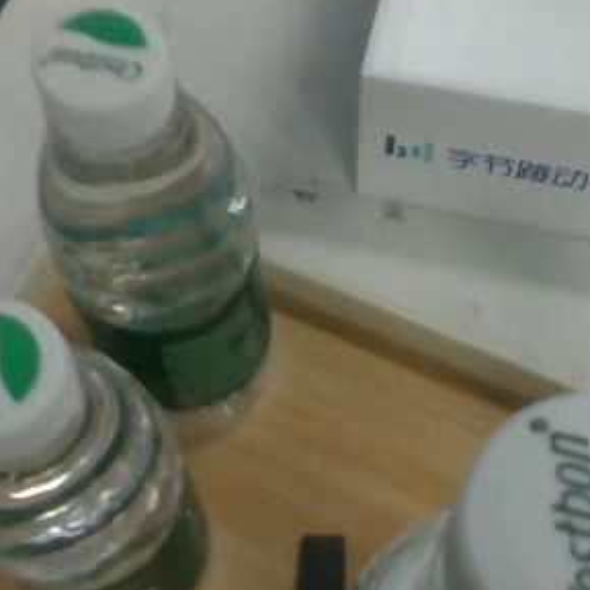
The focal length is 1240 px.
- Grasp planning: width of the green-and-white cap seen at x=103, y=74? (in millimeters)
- about 31 mm
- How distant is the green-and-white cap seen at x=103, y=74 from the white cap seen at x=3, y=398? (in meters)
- about 0.083 m
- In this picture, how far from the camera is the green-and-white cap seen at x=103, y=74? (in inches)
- about 11.3 in
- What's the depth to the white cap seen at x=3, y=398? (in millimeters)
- about 253 mm
